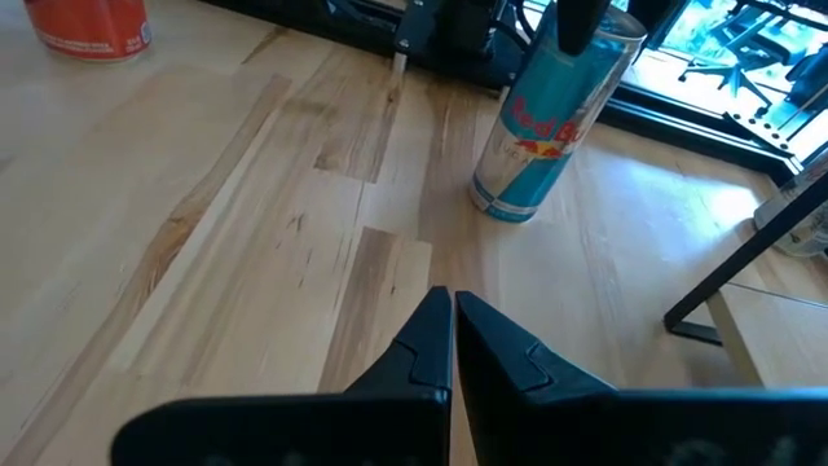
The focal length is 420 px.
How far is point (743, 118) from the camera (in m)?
0.478
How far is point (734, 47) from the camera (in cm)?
284.4
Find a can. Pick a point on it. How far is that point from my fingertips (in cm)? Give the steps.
Where the fingertips would meet: at (462, 305), depth ≈ 10.9 cm
Can: at (564, 86), depth ≈ 21.7 cm
Forward = object depth − fingertip depth = 21.7 − 10.9 = 10.8 cm
Right of the fingertips ≈ 6.4 cm
Down from the fingertips ≈ -9.5 cm
Straight-line distance = √(forward² + right² + down²) = √(10.8² + 6.4² + (-9.5)²) = 15.7 cm
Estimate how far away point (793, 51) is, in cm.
276.9
